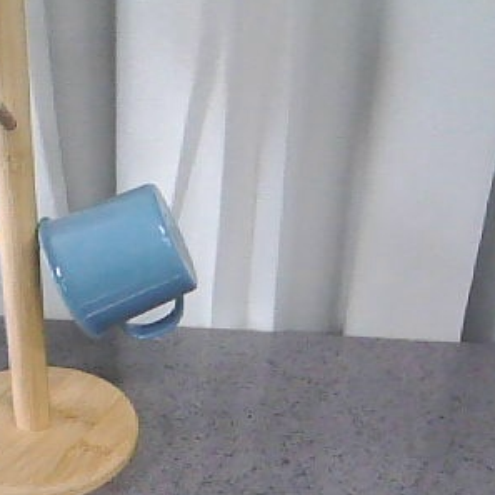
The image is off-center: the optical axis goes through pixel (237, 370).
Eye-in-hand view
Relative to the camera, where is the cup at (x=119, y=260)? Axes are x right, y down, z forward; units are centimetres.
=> (-6.4, -5.9, 44.5)
